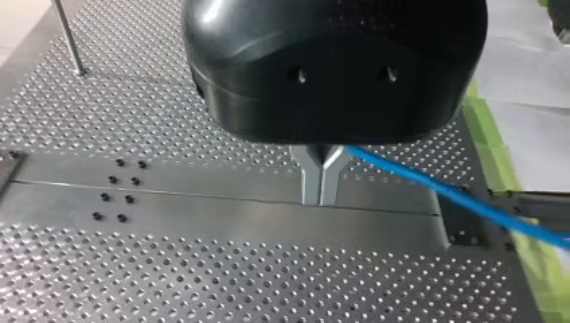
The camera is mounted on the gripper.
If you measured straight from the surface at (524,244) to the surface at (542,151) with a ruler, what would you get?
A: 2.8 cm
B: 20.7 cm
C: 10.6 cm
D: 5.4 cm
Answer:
B
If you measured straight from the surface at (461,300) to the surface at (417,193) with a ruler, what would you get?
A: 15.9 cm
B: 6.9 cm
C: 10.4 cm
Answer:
A
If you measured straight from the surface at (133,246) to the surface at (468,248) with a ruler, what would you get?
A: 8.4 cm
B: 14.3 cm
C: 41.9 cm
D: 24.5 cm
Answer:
C
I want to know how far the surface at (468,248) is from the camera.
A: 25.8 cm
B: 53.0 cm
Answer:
B
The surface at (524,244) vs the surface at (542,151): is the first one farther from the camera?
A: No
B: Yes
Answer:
A
